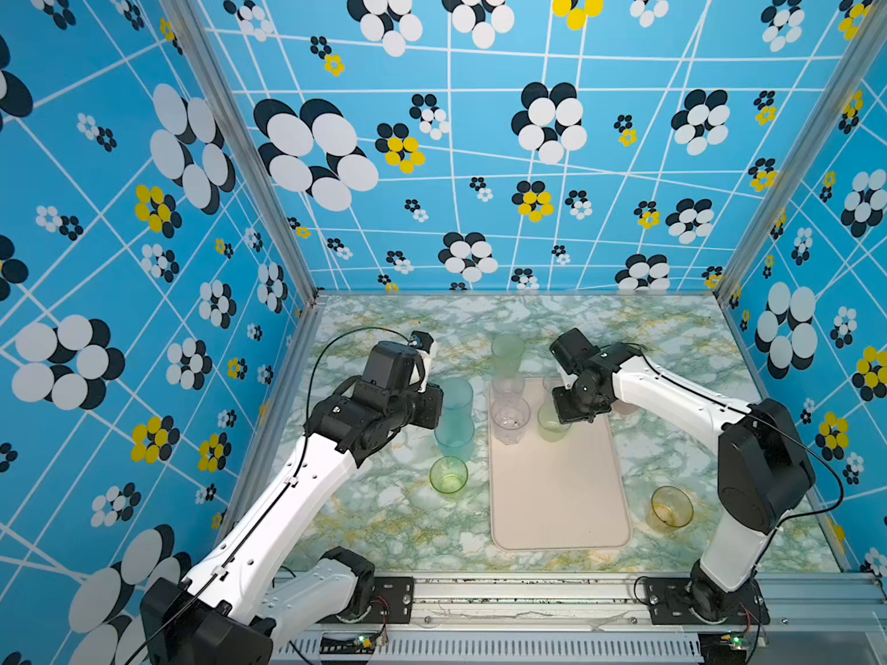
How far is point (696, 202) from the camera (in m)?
1.049
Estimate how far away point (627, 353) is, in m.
0.654
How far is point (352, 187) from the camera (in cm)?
102.3
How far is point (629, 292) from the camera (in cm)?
126.9
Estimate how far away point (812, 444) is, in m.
0.927
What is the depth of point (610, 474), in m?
0.913
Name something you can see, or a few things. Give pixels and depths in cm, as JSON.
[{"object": "clear smooth glass", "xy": [510, 414], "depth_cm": 95.7}]
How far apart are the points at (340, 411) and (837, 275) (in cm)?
96.7
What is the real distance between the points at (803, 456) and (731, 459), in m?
0.095
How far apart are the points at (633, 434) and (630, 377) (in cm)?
40.2
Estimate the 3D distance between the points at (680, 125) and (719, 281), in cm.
50.3
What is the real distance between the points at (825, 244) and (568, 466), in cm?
70.4
